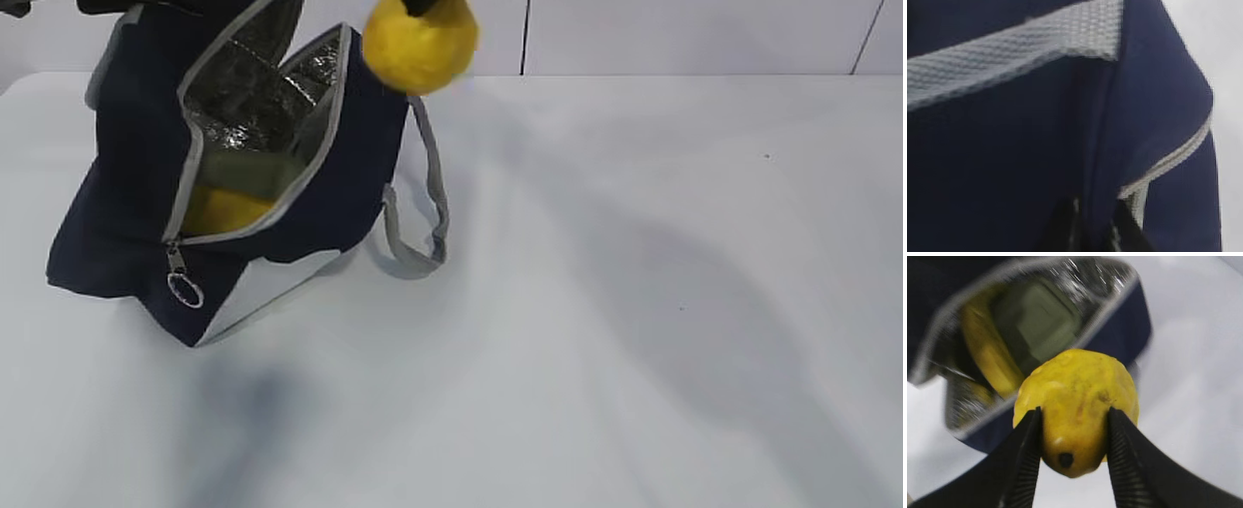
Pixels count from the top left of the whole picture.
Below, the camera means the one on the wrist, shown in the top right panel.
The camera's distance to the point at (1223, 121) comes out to 47.2 centimetres.
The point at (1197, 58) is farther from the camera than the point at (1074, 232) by 37.9 centimetres.
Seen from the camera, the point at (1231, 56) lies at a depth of 50.4 centimetres.
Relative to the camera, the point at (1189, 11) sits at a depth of 49.3 centimetres.
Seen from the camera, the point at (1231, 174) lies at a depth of 45.5 centimetres.
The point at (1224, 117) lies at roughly 47.4 centimetres from the camera.
